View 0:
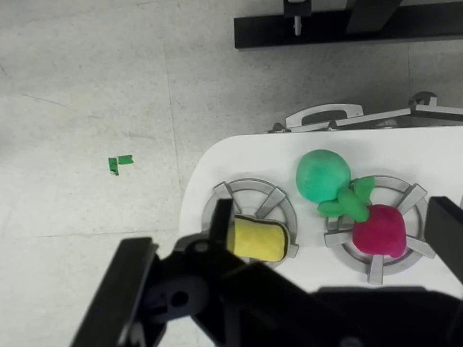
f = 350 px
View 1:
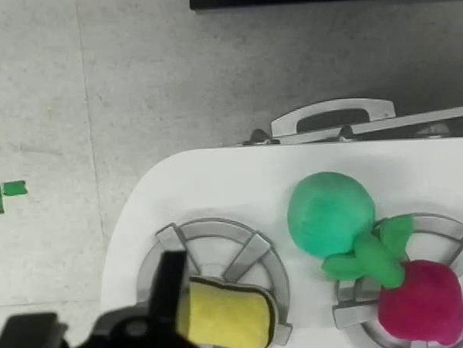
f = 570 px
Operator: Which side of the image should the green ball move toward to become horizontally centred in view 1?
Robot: Left
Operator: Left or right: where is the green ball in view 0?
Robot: Right
